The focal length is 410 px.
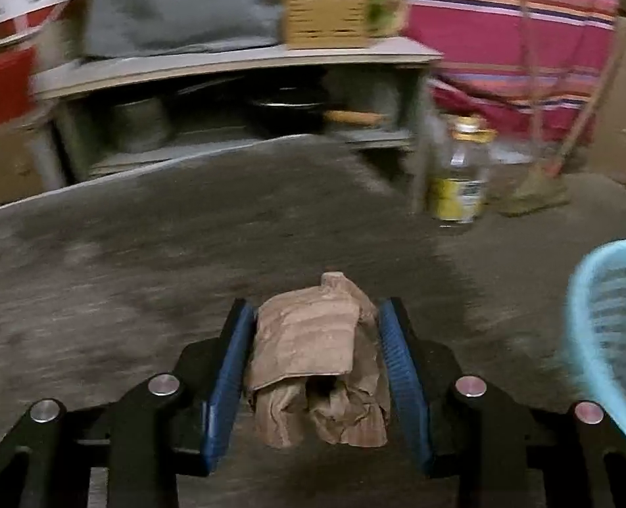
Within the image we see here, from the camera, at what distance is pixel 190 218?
13.78 inches

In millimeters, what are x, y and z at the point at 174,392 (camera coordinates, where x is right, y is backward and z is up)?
(-27, -75, -28)

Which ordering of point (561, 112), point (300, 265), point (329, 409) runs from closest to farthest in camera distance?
point (329, 409)
point (300, 265)
point (561, 112)

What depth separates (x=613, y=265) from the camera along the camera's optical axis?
0.943ft

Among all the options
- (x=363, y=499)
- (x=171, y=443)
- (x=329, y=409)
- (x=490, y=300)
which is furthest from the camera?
(x=490, y=300)

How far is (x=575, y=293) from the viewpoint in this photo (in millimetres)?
246

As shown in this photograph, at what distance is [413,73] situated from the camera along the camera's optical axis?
726 mm

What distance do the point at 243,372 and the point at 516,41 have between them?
4.488 feet

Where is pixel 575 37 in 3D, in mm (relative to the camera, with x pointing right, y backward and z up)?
(942, -1066, 740)

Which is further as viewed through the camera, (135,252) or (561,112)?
(561,112)

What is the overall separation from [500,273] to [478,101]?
579 millimetres

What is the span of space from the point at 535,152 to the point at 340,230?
4.011ft

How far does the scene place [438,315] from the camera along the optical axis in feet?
0.832

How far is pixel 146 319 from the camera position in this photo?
260 millimetres

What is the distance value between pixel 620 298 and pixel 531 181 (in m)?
1.046

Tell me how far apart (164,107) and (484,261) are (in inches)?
35.30

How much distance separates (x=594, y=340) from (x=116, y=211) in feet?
1.347

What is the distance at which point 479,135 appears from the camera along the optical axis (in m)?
0.984

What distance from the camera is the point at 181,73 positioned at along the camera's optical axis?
0.644 meters

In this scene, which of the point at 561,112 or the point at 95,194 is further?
the point at 561,112

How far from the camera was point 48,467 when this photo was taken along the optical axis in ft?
0.168

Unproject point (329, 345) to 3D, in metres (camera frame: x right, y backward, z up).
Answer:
(0.004, -0.098, -0.022)
